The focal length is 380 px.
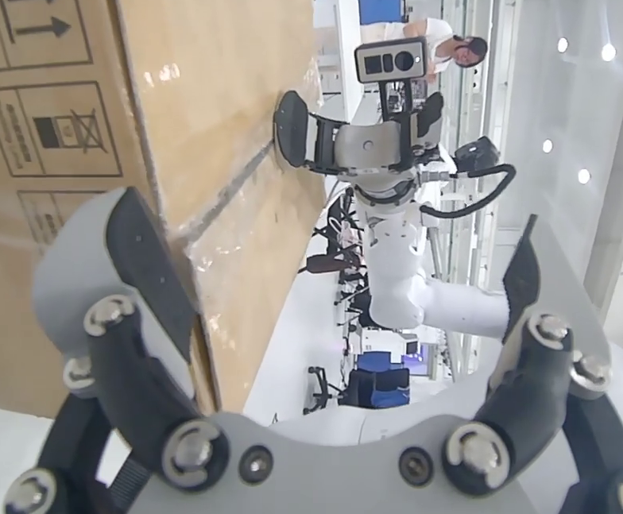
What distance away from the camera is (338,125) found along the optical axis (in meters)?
0.315

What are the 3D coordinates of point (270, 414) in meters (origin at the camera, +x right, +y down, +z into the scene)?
(-0.319, 1.238, 3.227)

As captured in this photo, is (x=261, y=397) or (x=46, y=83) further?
(x=261, y=397)

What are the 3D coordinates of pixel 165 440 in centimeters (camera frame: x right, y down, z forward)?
(-2.3, 2.9, 6.6)

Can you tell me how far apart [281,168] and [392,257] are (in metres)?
0.266

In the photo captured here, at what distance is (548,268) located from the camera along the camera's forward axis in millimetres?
97

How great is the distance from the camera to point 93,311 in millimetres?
79

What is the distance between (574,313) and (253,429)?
0.073 metres

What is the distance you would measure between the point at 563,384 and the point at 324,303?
175.85 inches

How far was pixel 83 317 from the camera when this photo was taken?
0.276ft

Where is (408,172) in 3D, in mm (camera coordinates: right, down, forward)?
(84, -72, 319)

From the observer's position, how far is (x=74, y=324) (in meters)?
0.085

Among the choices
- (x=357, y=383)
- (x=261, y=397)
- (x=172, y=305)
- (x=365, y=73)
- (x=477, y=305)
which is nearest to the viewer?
(x=172, y=305)

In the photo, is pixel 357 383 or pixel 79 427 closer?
pixel 79 427

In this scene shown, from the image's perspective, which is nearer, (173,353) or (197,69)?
(173,353)

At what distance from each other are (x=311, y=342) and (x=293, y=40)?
4.082 meters

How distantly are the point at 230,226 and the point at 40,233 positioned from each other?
81 mm

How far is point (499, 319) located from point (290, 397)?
3355 mm

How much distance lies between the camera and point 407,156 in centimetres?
28.8

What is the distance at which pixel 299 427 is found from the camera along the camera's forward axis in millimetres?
693

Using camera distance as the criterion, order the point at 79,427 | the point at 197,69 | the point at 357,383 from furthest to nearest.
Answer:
the point at 357,383, the point at 197,69, the point at 79,427

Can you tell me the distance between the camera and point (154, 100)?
0.421 feet

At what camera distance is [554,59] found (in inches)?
203.17
